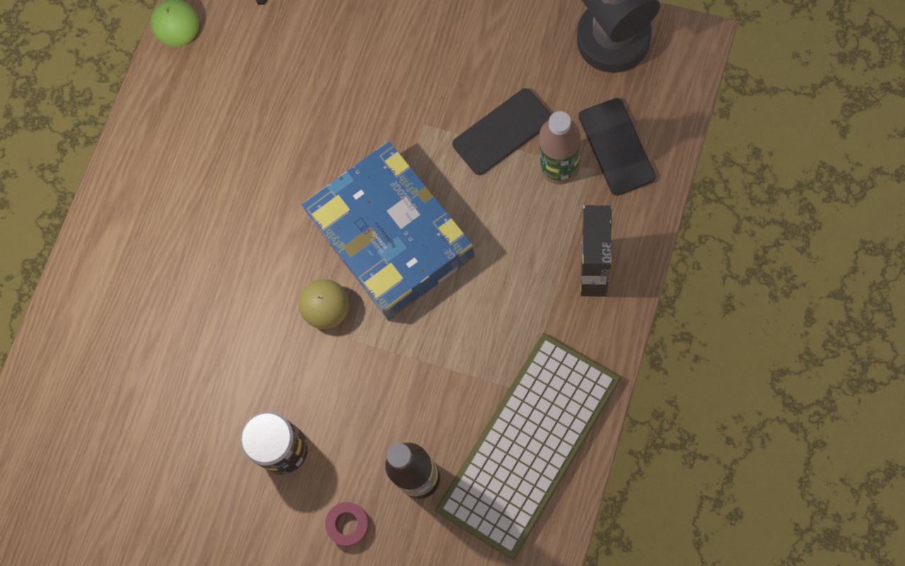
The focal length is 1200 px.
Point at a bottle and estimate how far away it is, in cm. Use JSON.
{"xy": [559, 148], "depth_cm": 170.2}
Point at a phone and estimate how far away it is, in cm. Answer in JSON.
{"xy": [616, 146], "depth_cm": 182.5}
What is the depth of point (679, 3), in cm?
270.9
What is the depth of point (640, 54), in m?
1.838
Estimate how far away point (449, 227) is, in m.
1.754
